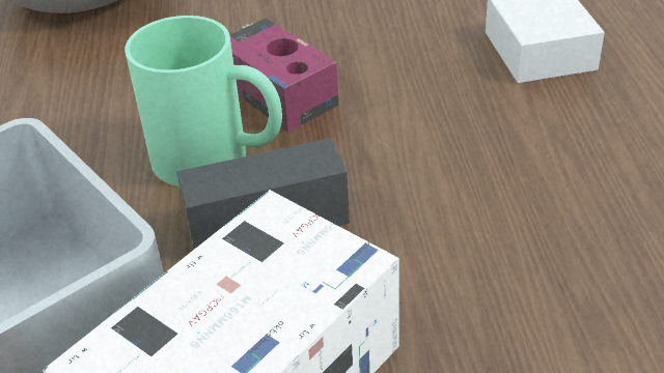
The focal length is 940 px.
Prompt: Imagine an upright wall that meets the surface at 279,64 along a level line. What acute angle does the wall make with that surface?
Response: About 90°

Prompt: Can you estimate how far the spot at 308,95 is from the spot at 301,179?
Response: About 133 mm

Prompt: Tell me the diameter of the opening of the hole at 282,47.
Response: About 26 mm

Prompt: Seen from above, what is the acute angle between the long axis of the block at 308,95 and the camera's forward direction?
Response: About 37°

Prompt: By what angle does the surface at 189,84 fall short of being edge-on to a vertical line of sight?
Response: About 0°

